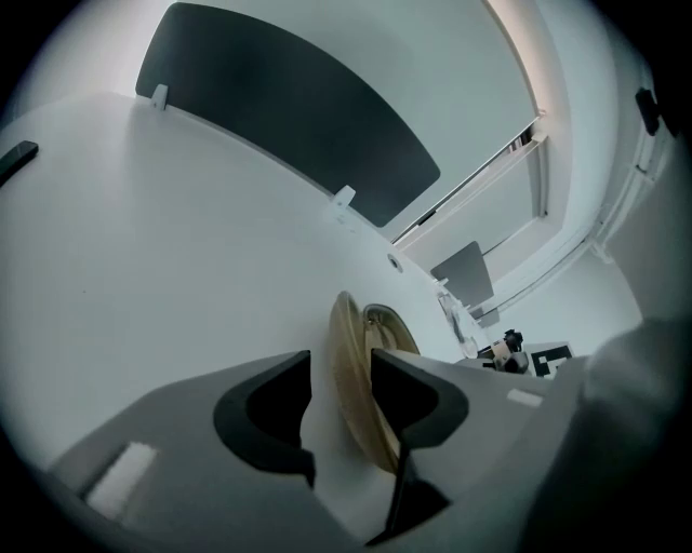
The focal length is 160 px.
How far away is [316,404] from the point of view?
0.400 feet

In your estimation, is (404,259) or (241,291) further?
(404,259)

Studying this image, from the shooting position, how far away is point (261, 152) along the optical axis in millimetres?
294

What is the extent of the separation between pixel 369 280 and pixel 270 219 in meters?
0.20

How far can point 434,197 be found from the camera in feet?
2.10

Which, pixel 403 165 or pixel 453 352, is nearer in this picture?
pixel 403 165

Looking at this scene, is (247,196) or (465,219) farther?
(465,219)

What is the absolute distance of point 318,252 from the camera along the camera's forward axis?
0.810ft

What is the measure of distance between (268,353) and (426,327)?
37.2 cm

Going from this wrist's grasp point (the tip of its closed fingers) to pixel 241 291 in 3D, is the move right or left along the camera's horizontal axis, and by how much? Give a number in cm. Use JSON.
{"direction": "left", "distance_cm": 10.4}

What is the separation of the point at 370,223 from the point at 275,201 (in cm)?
30.0

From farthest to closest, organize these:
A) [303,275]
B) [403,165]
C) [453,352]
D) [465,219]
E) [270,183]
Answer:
[465,219] > [453,352] > [403,165] > [270,183] > [303,275]

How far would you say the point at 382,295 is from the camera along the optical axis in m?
0.31

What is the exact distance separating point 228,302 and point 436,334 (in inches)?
18.35

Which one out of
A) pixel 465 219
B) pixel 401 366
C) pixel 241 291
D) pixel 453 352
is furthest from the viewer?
pixel 465 219

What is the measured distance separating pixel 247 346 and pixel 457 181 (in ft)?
2.89

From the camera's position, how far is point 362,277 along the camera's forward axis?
0.29 m

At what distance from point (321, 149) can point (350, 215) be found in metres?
0.18

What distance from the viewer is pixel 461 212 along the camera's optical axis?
75.8 cm

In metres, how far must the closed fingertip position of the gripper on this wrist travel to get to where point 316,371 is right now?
0.06

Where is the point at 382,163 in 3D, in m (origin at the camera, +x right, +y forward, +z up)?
(0.085, 0.339, 0.265)

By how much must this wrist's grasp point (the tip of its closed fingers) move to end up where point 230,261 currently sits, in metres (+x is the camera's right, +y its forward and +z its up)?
(-0.122, 0.031, 0.066)

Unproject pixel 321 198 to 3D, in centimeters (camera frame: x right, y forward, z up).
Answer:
(-6.0, 37.0, 18.6)

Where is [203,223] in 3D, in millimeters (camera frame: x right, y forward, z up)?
(-152, 137, 55)

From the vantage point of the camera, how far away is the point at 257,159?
0.27m

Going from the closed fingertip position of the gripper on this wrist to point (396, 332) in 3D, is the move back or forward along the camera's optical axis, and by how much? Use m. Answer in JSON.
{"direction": "forward", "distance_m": 0.074}

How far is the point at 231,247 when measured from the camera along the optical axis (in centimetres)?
14.9
